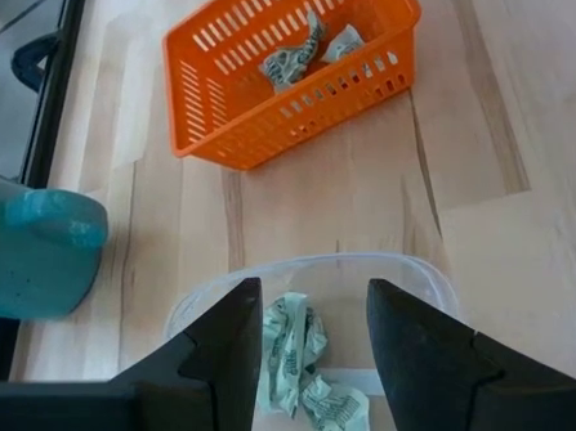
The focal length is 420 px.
A vertical line starts at the photo's centre and slides sideways. To reach a side edge without ever crossing the teal cup, which way should it slide, left or right?
A. left
B. right

B

Does a leftward nudge carry the teal cup toward the centre or away from the centre of the image?
A. toward the centre
B. away from the centre

B

